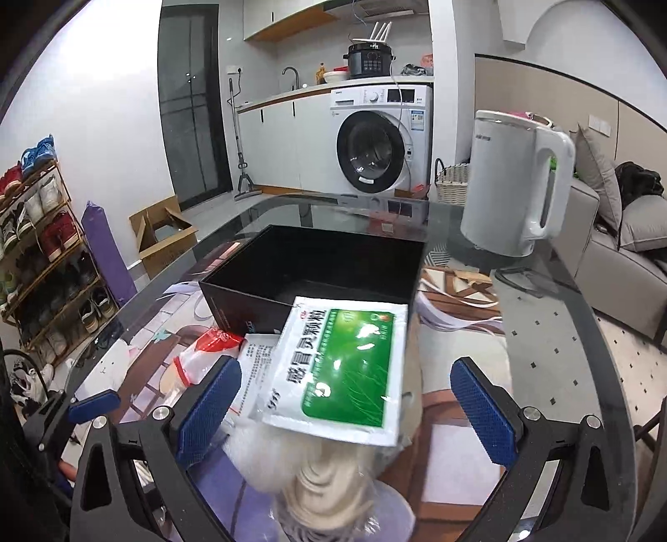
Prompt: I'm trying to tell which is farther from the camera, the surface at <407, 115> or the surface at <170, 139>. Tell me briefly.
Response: Probably the surface at <170, 139>.

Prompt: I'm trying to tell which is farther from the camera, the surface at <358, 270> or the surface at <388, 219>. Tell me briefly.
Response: Probably the surface at <388, 219>.

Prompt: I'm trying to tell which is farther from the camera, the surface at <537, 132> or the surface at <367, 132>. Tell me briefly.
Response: Probably the surface at <367, 132>.

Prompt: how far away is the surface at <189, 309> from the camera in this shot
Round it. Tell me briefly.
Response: Roughly 28 cm from the viewpoint.

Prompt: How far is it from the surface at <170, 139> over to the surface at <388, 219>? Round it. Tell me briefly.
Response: Looks like 215 cm.

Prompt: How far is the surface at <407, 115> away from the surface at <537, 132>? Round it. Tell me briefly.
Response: Around 105 cm, point to point.

